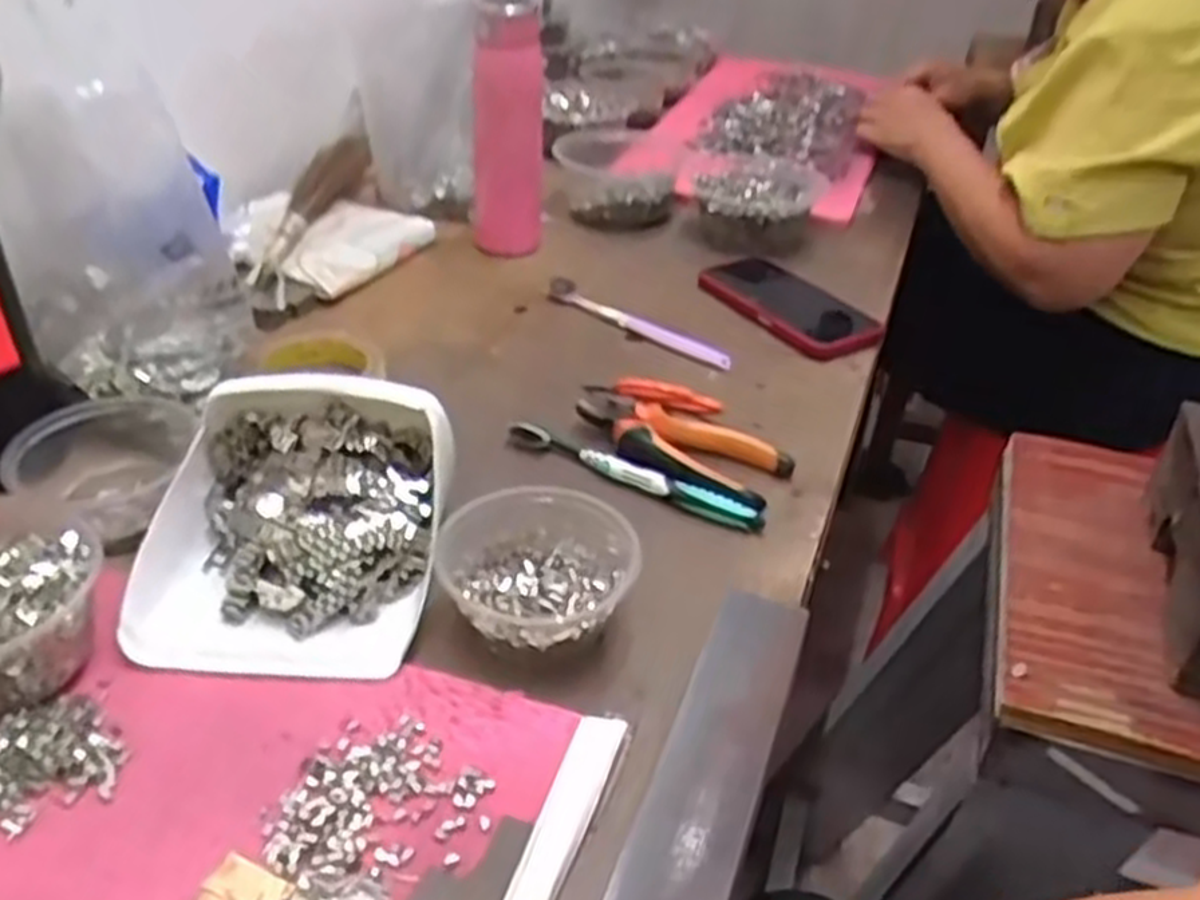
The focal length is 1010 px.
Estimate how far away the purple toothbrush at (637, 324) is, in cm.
84.0
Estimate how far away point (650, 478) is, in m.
0.657
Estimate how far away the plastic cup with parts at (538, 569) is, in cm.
54.9
